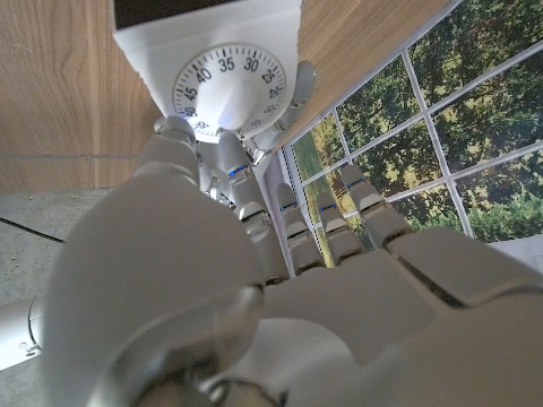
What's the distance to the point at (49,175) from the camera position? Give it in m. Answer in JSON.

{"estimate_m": 0.692}

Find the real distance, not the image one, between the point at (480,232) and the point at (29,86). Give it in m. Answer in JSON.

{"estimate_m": 0.802}

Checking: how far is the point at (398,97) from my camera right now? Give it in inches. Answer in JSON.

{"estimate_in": 21.4}

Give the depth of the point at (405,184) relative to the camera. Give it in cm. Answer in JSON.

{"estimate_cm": 55.7}

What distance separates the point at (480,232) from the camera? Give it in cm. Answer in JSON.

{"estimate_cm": 45.9}

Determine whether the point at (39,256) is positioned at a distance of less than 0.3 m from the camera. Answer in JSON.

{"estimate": false}

